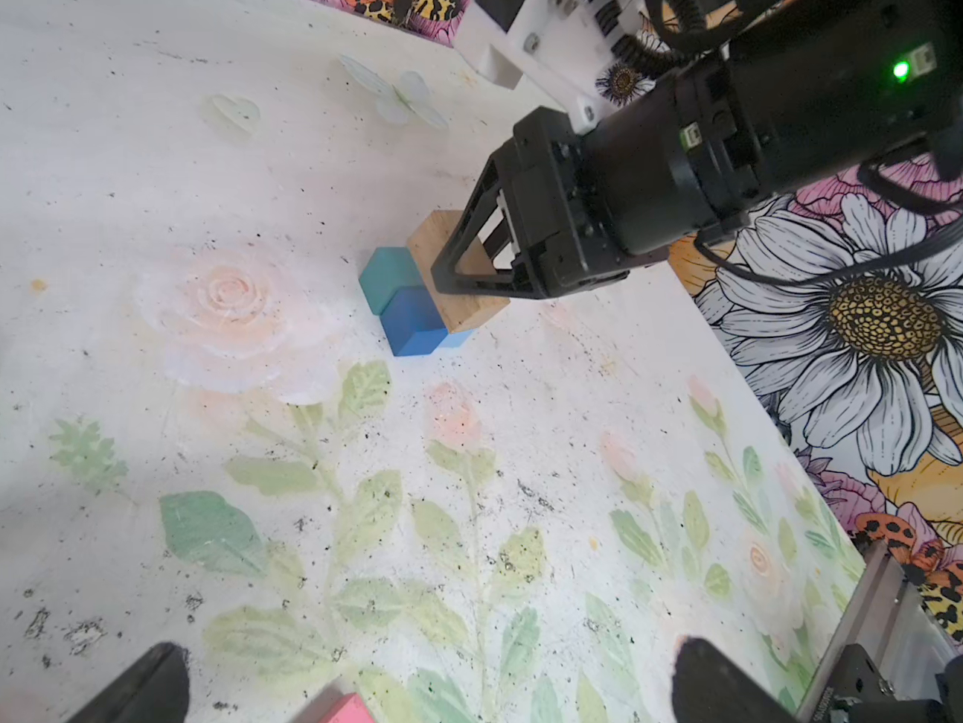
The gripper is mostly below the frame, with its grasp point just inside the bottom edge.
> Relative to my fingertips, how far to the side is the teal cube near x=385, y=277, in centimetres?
left 2.7 centimetres
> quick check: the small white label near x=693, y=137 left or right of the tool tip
right
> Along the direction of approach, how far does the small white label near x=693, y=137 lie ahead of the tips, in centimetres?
13.7 centimetres
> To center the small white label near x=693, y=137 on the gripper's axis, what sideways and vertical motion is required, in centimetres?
right 9.6 centimetres and up 8.2 centimetres
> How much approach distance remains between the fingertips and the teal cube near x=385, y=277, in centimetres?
25.9 centimetres
